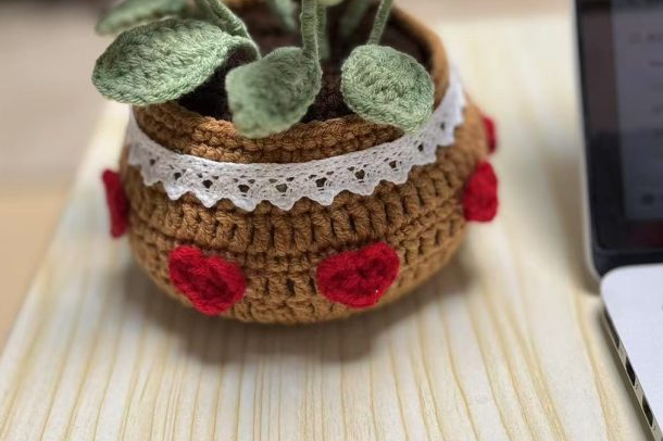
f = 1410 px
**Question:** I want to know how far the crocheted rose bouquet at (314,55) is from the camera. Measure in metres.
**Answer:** 0.372m

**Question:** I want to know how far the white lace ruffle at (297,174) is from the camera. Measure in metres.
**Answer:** 0.376m

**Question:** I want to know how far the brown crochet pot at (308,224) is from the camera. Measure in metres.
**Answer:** 0.380m

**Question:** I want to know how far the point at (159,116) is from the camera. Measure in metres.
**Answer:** 0.393m

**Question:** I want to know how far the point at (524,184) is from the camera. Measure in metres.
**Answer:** 0.487m

